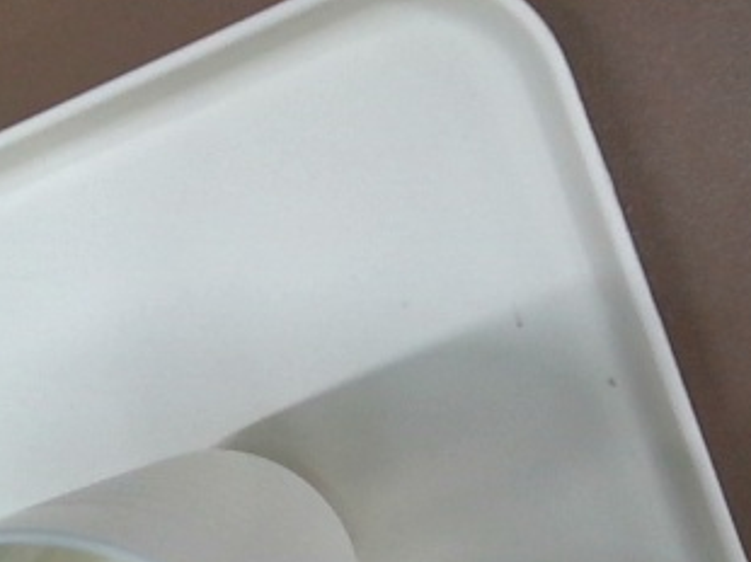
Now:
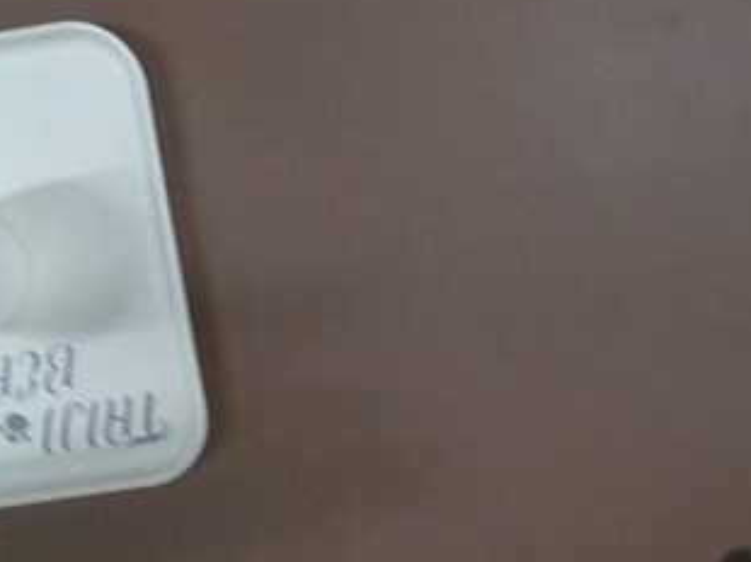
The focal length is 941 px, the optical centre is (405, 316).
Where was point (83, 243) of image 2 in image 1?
[472, 463]
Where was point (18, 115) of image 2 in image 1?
[286, 208]
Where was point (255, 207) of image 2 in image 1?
out of view
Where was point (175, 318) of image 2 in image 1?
out of view
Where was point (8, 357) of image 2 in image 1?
out of view
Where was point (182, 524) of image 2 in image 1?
out of view
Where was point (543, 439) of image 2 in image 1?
out of view
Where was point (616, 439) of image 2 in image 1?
out of view
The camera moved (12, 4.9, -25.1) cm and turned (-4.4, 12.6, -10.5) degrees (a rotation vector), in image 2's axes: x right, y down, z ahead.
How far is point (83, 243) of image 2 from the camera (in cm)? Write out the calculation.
Match in image 1: (472, 463)
Lens distortion: small
Without the rotation = (472, 463) rotated by (4.4, -12.6, 10.5) degrees = (244, 382)
Shift in x = 244 - 83 = 161 px
Pixels from centre = 244 - 405 = -161 px
Depth = (focal length * move right - pixels from centre * move ahead) / shift = (941 * 12 - (-161) * (-25.1)) / 161 = (11292 - 4041.1) / 161 = 7250.9 / 161 = 45.0 cm
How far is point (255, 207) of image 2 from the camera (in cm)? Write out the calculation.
Match in image 1: out of view, so can't triangulate
Estimated depth ≈ 44.8 cm
